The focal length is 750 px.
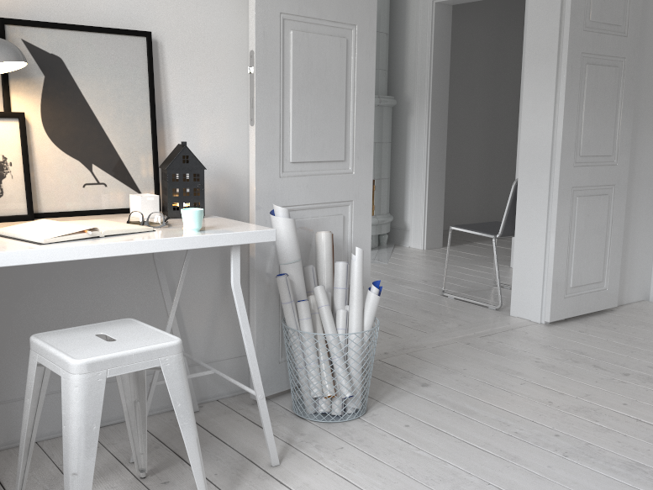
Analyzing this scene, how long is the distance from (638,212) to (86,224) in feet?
11.9

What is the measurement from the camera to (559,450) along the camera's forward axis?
2.53 metres

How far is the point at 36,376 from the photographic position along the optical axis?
201 cm

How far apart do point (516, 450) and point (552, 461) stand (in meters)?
0.13

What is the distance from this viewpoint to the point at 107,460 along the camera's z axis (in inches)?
95.4

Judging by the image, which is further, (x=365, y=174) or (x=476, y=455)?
(x=365, y=174)

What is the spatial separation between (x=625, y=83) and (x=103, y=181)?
10.2 ft

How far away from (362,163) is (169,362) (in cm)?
153

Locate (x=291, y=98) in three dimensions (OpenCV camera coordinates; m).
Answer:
(-0.13, -0.56, 2.85)

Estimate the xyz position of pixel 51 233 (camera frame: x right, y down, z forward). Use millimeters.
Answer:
(-717, -31, 1952)

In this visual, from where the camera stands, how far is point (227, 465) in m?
2.40

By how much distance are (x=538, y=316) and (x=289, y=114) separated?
2.10 meters

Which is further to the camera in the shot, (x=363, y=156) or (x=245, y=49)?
(x=363, y=156)

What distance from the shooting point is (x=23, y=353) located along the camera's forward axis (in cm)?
250

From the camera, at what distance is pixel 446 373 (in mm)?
3318

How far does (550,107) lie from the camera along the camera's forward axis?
403cm

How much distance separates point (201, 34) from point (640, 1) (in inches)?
109

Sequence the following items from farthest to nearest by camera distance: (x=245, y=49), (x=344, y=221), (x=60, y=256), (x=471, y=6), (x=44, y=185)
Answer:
(x=471, y=6), (x=344, y=221), (x=245, y=49), (x=44, y=185), (x=60, y=256)

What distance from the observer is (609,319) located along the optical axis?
14.1 feet

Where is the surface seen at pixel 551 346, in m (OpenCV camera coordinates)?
(1.14, 0.52, 3.76)

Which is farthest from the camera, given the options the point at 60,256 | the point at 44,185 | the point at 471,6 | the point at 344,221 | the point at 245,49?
the point at 471,6

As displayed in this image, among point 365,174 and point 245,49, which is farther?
point 365,174

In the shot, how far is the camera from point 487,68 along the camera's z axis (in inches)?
316
